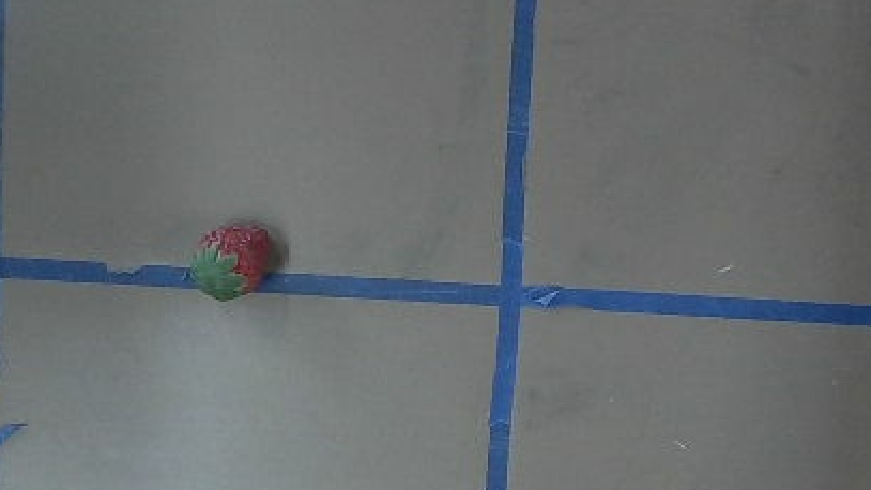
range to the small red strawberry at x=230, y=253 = 43.7 centimeters.
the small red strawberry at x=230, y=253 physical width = 3.0 centimeters.
